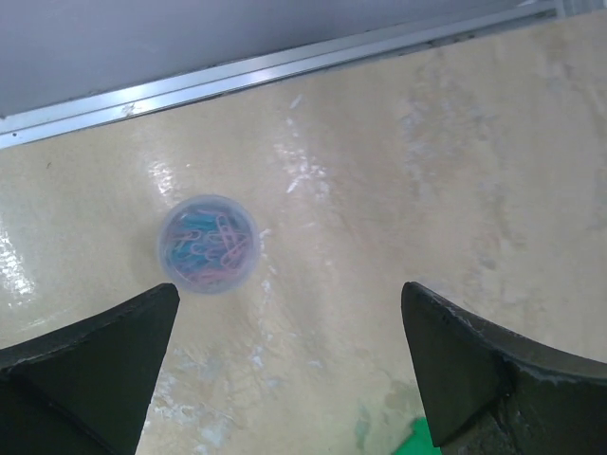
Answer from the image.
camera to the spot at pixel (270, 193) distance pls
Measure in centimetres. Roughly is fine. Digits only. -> 28
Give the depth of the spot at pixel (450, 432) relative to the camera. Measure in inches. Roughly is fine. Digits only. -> 4
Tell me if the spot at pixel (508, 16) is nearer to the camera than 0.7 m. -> Yes
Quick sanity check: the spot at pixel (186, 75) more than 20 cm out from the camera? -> Yes
